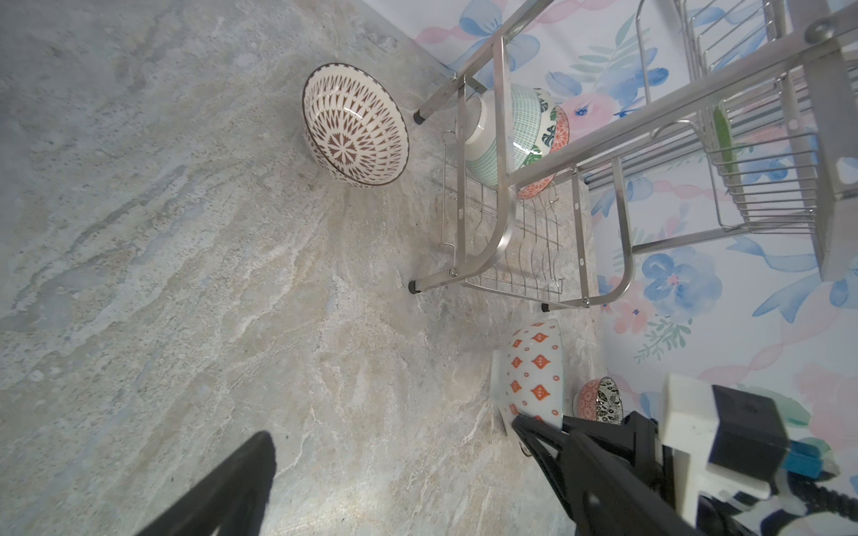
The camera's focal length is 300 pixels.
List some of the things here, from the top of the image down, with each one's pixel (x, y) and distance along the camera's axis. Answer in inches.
green checkered bowl: [529, 107], 13.1 in
orange patterned bowl: [561, 138], 14.3 in

